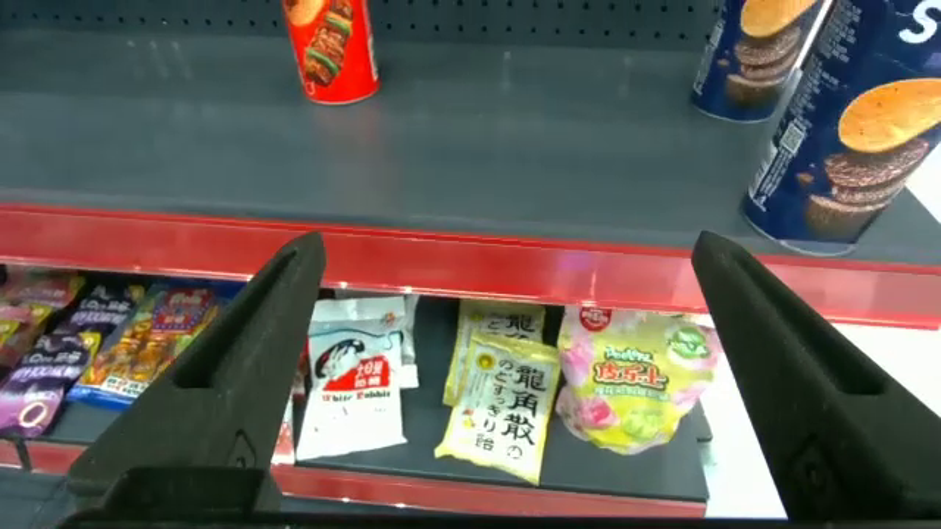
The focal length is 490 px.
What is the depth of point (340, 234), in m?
0.29
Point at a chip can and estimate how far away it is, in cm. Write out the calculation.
Position in the image: (762, 28)
Edge pixels: (711, 35), (792, 68)
Apparent span = sqrt((792 - 711)**2 + (68 - 35)**2) = 87 px
Actual span ~ 6.3 cm
Depth = focal length * actual span / apparent span = 490 * 6.3 / 87 = 35.5 cm
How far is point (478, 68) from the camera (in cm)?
46.0
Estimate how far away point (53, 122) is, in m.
0.39
